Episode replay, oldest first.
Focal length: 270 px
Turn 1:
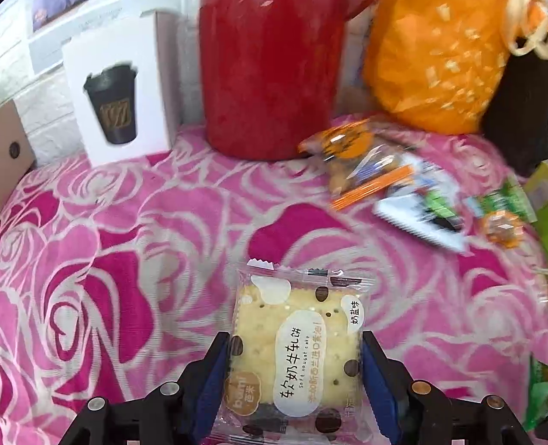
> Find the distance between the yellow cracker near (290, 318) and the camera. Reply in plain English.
The camera is 10.5 centimeters from the yellow cracker near (290, 318).
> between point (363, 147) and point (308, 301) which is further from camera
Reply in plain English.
The more distant is point (363, 147).
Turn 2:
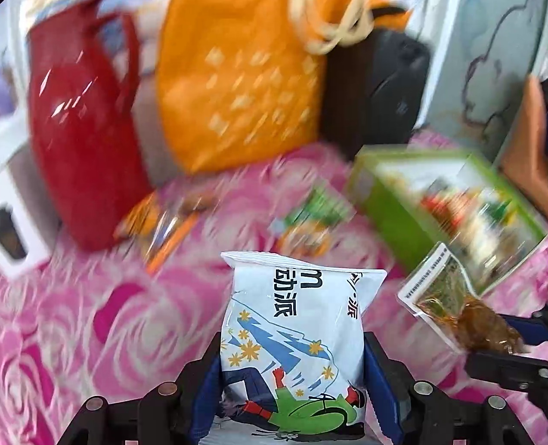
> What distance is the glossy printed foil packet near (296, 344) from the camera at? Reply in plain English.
Close to 8.8 centimeters.
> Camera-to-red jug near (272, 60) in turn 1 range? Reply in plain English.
It's roughly 18.8 centimeters from the lens.
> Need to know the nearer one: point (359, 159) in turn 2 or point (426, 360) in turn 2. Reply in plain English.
The closer one is point (426, 360) in turn 2.
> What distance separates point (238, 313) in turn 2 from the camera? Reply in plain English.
I'd say 9.6 centimeters.
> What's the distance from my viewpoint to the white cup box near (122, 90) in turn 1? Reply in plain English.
It's 19.3 centimeters away.
